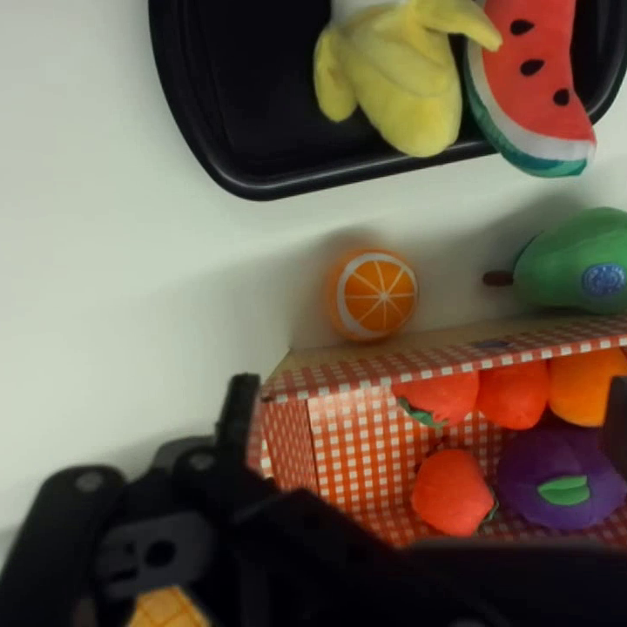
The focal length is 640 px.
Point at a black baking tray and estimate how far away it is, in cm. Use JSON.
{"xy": [274, 151], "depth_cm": 36.8}
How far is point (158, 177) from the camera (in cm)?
36.9
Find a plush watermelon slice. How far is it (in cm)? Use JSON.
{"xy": [526, 107], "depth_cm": 30.6}
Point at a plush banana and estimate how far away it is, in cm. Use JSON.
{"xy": [387, 72], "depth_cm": 29.4}
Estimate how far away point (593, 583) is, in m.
0.09
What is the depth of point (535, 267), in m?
0.38
